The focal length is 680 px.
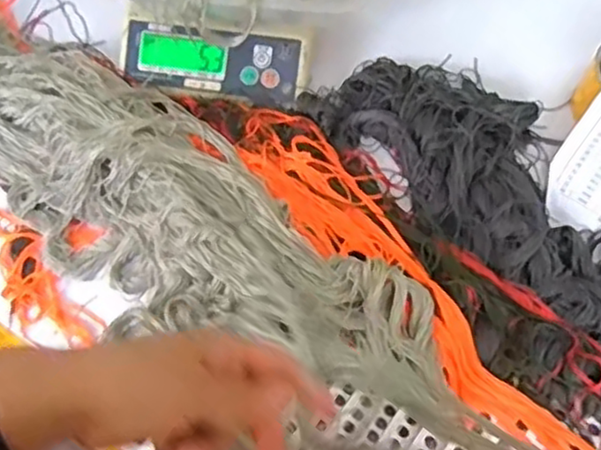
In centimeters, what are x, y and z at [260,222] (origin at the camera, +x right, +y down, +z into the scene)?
(-3.6, -0.2, 63.1)

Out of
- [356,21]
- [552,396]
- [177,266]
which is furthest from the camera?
[356,21]

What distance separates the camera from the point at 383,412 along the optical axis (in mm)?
594

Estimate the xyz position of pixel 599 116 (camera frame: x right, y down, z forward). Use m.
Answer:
(0.288, -0.104, 0.643)

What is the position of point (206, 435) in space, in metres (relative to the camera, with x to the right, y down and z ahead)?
(-0.053, 0.119, 0.393)

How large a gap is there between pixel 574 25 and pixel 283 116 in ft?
1.137

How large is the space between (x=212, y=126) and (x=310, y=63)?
0.125 meters

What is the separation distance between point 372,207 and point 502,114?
0.161 metres

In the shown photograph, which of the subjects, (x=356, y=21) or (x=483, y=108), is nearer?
(x=483, y=108)

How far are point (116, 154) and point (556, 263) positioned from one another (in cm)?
42.9

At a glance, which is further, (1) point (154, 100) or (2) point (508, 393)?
(1) point (154, 100)

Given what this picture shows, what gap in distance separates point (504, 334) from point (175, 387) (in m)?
0.344

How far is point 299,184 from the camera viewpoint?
0.661 metres

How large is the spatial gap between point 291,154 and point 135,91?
0.175m

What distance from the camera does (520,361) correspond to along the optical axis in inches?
23.60

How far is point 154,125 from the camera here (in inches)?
26.28

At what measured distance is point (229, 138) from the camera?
2.211 ft

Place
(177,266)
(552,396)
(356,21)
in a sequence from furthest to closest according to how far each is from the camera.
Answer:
(356,21), (177,266), (552,396)

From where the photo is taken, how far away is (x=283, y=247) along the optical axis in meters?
0.622

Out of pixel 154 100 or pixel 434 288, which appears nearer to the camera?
pixel 434 288

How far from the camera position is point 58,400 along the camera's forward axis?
365 mm

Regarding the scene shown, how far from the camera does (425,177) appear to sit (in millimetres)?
672

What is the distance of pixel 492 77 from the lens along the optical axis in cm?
72.7
